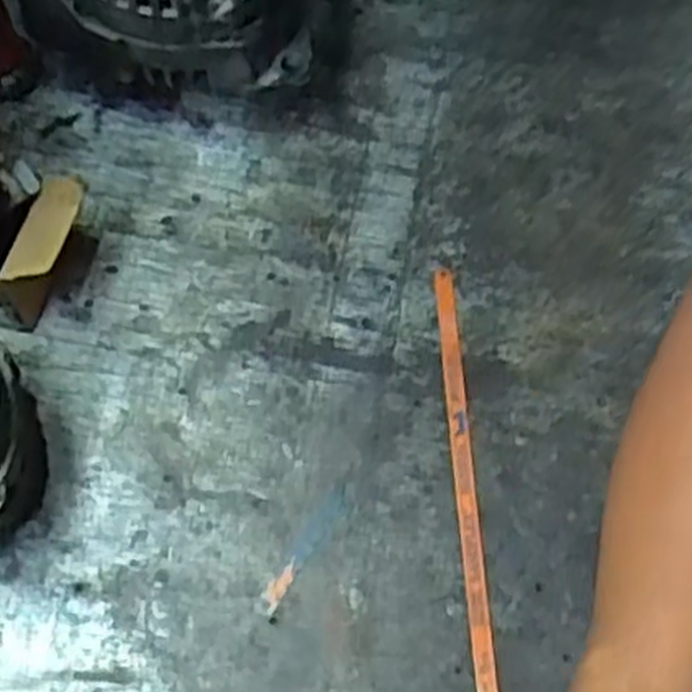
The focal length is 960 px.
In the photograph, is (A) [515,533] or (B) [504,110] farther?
(B) [504,110]

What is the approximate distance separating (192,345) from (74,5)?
20.5cm

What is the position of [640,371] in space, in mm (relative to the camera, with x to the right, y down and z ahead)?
(193, 17, 626)

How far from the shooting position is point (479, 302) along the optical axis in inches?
25.36

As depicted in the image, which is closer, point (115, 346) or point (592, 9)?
point (115, 346)

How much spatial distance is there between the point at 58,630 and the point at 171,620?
0.064 meters

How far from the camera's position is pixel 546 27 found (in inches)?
29.70

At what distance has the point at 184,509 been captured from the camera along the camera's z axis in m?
0.578

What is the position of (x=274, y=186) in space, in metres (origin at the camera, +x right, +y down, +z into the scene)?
(-0.048, -0.107, 0.684)

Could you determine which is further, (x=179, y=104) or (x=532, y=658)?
(x=179, y=104)

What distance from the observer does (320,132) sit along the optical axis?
698 millimetres

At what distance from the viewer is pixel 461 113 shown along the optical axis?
2.308 ft

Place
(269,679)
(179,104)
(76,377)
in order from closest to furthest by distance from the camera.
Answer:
1. (269,679)
2. (76,377)
3. (179,104)

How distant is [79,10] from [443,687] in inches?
17.56

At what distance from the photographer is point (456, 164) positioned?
68.9cm

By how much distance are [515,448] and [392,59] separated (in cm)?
30.7

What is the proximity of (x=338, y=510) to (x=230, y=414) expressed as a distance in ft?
0.306

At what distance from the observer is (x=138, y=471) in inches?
23.15

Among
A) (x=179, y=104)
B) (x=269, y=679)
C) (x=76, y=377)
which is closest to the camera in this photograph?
(x=269, y=679)

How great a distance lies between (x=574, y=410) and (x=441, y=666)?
186 millimetres

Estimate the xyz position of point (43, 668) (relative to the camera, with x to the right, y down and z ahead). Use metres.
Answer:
(-0.172, 0.183, 0.534)

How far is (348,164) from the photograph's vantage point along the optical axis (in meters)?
0.689

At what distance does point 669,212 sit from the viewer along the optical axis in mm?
677
